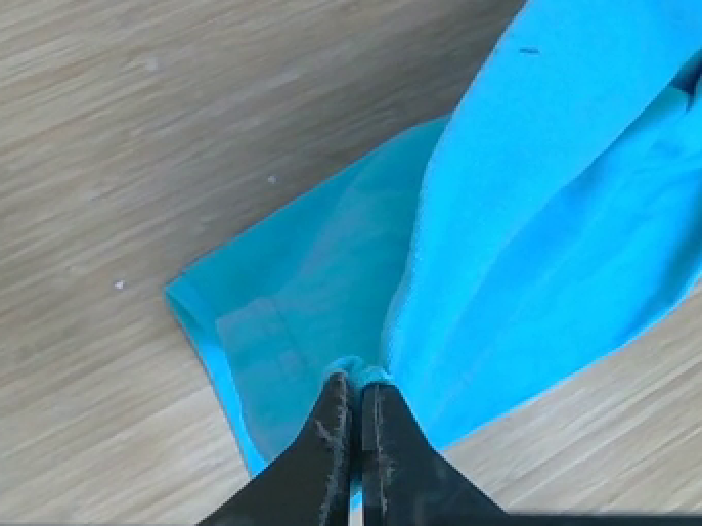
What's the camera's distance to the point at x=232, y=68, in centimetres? around 36.6 cm
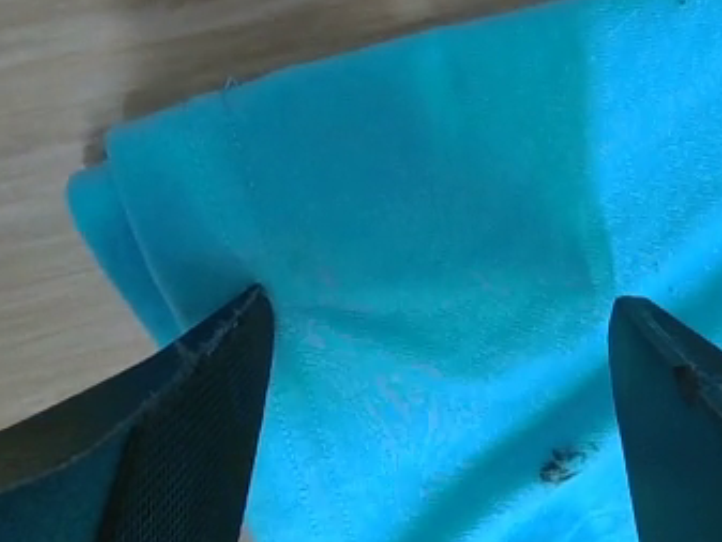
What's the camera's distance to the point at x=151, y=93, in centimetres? around 13.6 cm
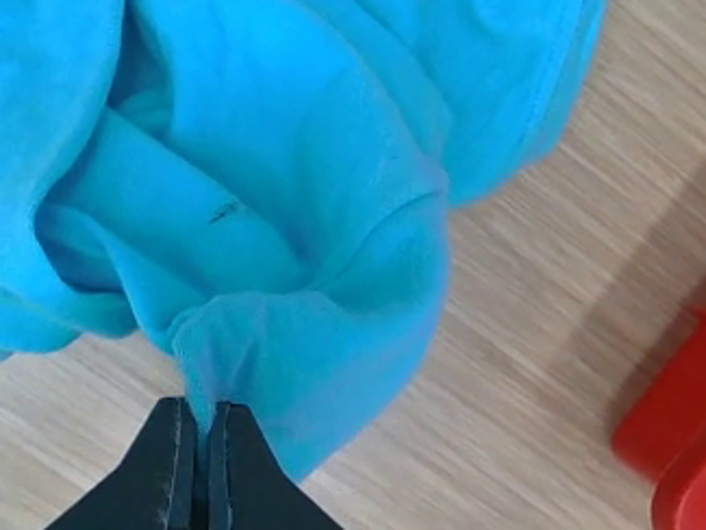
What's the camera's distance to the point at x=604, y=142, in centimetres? around 32.5 cm
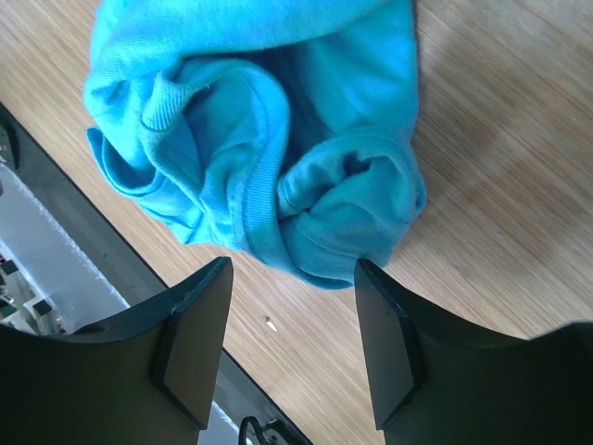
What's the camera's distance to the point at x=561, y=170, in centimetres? around 11.6 cm
